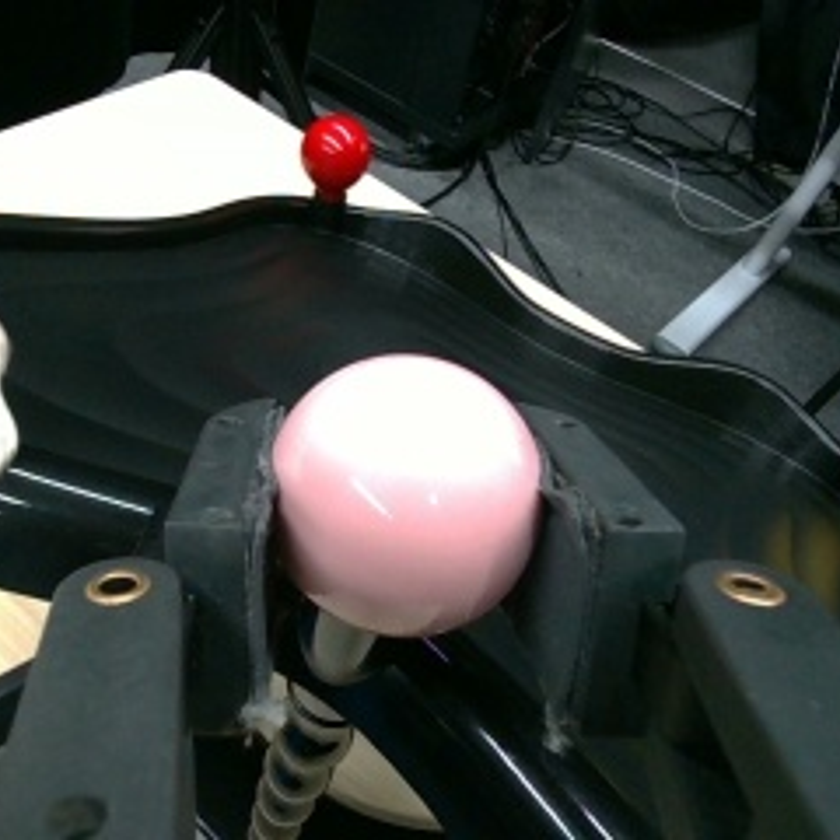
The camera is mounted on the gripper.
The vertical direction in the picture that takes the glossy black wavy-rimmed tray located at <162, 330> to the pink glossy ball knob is down.
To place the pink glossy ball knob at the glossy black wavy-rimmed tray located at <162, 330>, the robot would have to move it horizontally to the left in the image.
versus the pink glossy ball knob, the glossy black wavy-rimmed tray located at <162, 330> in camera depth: farther
